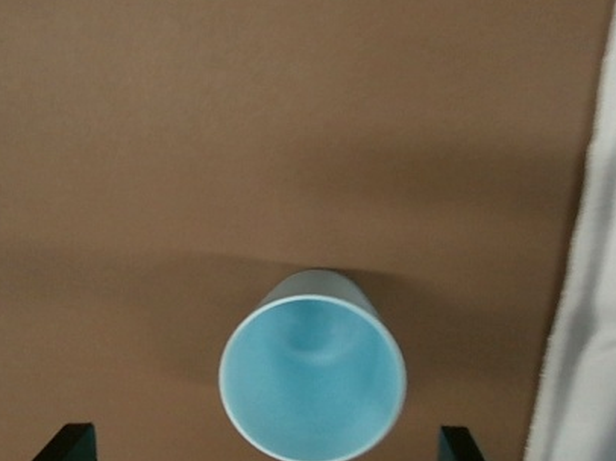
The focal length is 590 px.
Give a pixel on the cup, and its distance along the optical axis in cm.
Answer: [313, 381], 31.4 cm
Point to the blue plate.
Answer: I don't see the blue plate anywhere in the frame.
